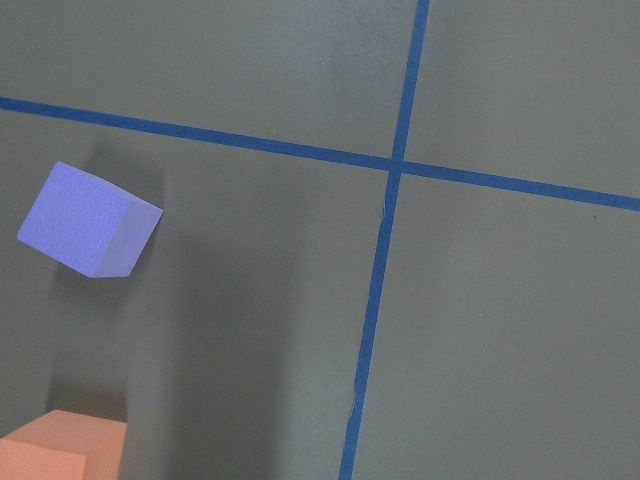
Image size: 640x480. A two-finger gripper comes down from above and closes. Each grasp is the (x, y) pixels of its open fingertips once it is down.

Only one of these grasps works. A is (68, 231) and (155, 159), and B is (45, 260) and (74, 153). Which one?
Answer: B

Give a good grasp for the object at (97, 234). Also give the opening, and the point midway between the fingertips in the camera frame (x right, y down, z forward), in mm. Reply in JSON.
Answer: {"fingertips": [[71, 276], [111, 164]], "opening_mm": 90, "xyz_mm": [-173, -14, 348]}

